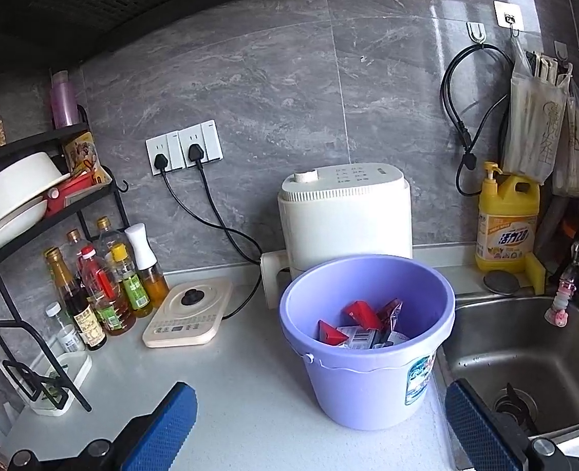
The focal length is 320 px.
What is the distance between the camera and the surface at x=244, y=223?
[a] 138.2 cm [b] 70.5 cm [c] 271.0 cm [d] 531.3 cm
b
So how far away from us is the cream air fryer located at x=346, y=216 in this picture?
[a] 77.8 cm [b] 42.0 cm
b
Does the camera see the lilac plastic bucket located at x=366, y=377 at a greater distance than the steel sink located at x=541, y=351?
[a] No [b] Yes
a
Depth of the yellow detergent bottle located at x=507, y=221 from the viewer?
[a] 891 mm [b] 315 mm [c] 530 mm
c
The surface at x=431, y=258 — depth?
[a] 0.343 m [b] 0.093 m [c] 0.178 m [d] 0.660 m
d
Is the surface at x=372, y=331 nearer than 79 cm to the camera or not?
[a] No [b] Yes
b
